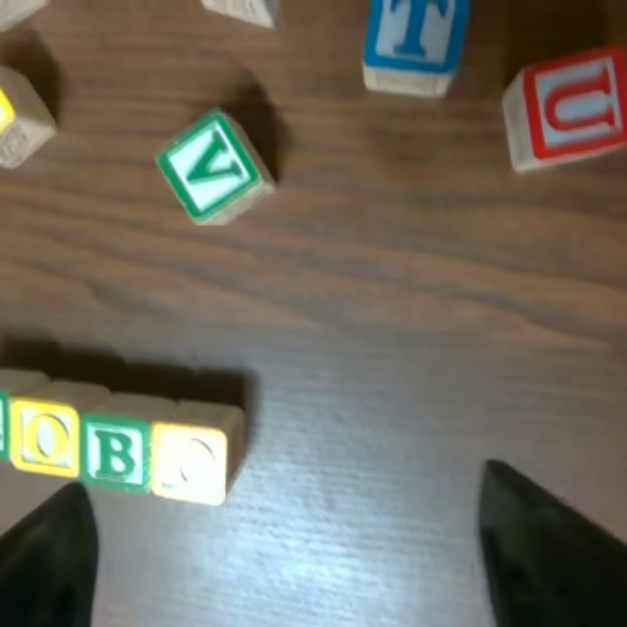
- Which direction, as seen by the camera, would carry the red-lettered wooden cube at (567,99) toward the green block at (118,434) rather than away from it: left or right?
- Left
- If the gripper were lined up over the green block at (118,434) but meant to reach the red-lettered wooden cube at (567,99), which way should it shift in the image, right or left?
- Right
